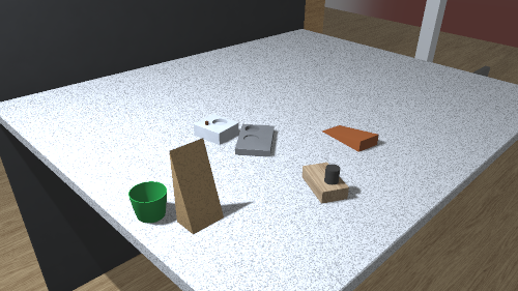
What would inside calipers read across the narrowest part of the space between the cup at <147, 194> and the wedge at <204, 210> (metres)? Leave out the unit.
0.02

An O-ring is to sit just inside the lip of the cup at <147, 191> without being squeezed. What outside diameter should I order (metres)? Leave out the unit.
0.06

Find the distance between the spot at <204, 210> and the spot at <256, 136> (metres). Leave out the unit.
0.32

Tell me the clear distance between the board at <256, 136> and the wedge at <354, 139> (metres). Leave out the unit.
0.12

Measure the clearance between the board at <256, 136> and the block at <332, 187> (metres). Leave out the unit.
0.10

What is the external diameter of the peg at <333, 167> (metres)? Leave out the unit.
0.03

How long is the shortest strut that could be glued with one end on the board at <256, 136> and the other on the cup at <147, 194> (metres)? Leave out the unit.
0.23

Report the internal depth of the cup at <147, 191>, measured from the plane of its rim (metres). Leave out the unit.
0.04

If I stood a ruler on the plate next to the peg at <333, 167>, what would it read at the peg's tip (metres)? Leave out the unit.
0.03

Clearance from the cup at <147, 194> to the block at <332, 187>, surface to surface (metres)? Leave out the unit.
0.27

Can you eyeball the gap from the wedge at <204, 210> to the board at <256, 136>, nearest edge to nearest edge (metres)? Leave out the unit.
0.20

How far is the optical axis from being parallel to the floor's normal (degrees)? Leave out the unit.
61

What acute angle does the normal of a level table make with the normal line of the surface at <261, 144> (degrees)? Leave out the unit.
2

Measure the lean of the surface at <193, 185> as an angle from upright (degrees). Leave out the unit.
18

